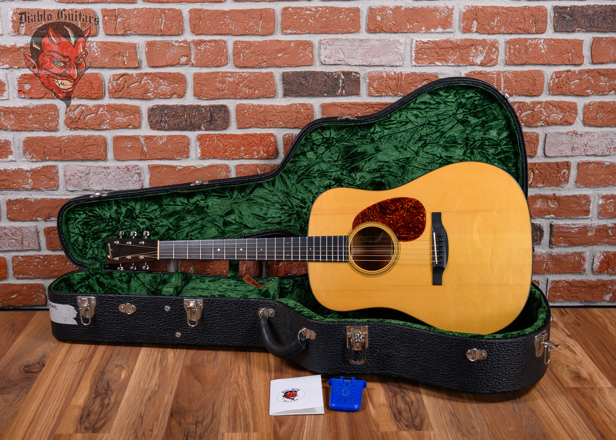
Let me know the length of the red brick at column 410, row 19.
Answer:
Around 0.22 metres, longest side.
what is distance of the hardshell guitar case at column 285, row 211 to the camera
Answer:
1.48 metres, roughly.
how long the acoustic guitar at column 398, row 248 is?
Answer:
About 0.99 metres, I think.
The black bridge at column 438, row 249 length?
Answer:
Looks like 0.17 metres.
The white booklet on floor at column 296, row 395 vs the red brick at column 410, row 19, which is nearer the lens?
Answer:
The white booklet on floor is the nearer one.
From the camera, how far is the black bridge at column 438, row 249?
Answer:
I'd say 1.32 metres.
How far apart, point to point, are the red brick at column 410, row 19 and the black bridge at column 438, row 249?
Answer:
They're about 0.60 metres apart.
